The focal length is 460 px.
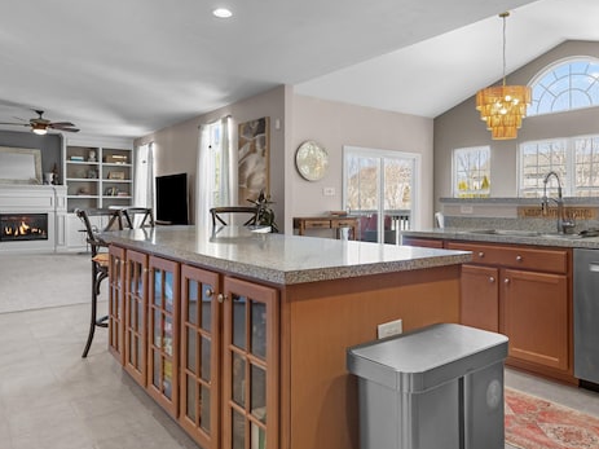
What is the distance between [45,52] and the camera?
4824 mm

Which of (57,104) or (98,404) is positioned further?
(57,104)

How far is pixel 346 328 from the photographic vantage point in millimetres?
1546

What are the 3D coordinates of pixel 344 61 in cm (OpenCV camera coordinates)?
(50, -180, 498)

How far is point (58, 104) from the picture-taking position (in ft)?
23.9

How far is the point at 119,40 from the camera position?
442 centimetres

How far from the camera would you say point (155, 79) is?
227 inches

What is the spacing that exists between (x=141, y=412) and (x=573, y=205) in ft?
10.2

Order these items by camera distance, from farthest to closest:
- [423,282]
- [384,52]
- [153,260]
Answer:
[384,52], [153,260], [423,282]

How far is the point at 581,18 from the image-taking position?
5764 millimetres

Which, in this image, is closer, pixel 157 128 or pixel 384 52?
pixel 384 52

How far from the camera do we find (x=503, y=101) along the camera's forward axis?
5.29m

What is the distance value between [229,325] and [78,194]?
10294 mm

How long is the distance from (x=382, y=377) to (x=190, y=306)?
1007 millimetres

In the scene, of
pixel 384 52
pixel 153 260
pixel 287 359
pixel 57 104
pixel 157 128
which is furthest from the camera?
pixel 157 128

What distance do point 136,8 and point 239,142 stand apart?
3298 mm

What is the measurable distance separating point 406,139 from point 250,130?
294 centimetres

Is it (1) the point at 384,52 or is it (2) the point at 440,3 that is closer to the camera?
(2) the point at 440,3

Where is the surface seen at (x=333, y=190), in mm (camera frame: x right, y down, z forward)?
(511, -508, 6852)

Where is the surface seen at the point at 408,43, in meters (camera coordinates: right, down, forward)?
(1.06, -1.77, 4.38)

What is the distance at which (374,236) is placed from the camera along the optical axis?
25.0ft

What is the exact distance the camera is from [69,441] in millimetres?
2259

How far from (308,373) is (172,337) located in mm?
973
